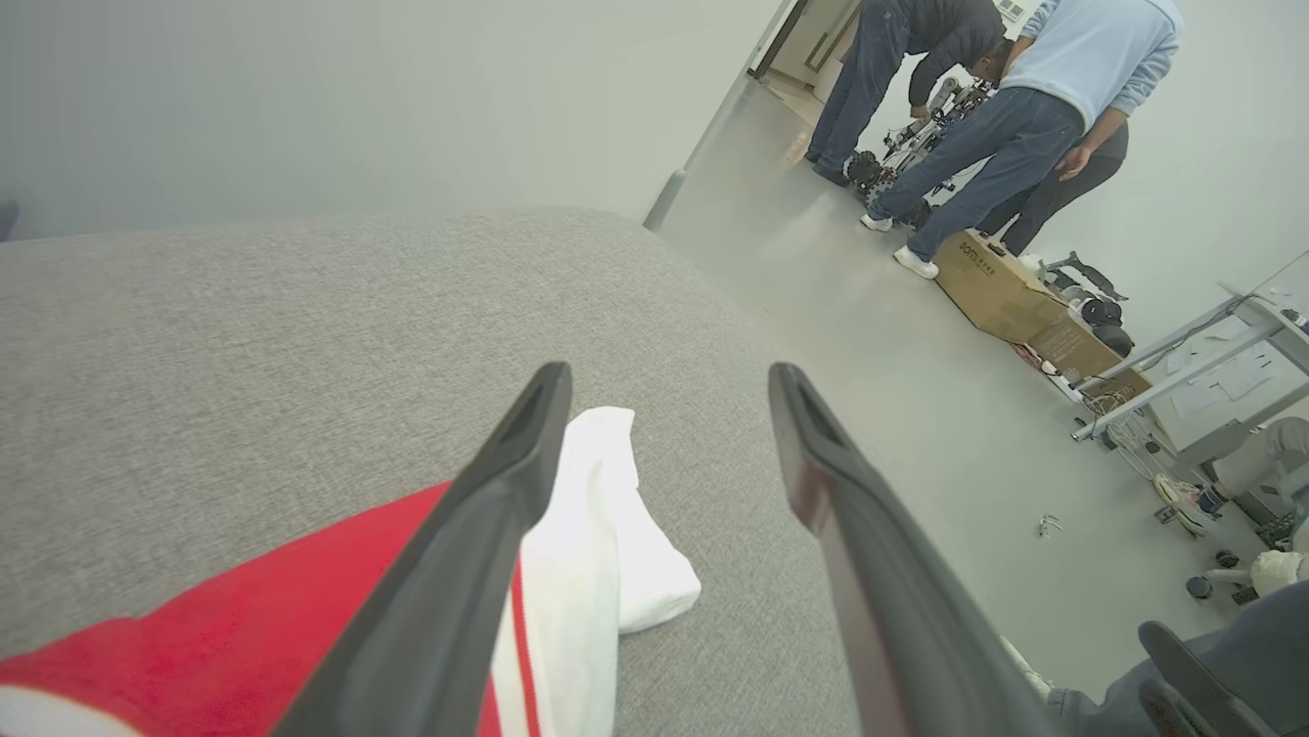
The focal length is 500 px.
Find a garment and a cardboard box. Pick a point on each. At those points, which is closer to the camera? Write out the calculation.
Garment: at (1025, 126), depth ≈ 197.1 cm
Cardboard box: at (988, 283), depth ≈ 229.0 cm
Depths: 197.1 < 229.0
Closer: garment
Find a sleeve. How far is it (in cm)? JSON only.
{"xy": [1152, 70], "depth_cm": 176.5}
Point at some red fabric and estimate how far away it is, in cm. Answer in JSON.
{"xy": [188, 663], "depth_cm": 11.6}
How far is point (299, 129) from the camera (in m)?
0.506
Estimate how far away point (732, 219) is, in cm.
186.7
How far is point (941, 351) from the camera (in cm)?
196.1
